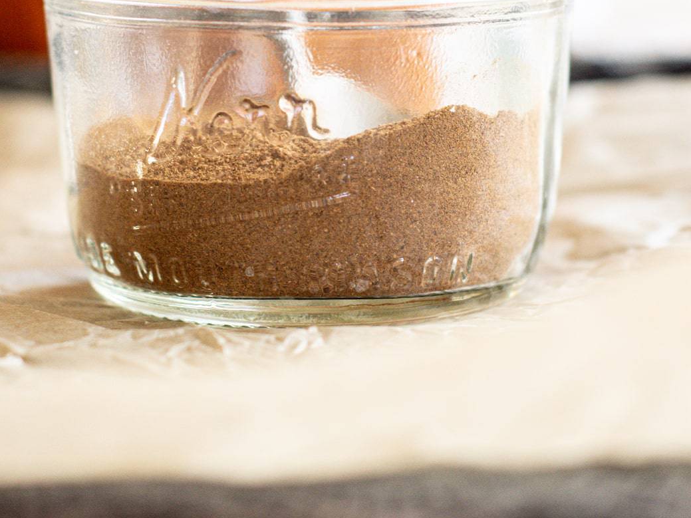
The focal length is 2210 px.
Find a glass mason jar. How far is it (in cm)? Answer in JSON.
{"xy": [310, 80], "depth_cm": 29.0}
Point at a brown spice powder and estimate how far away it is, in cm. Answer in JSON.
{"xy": [312, 207], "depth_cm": 28.5}
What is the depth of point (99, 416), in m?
0.248
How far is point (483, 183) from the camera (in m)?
0.294
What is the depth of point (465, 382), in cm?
25.7
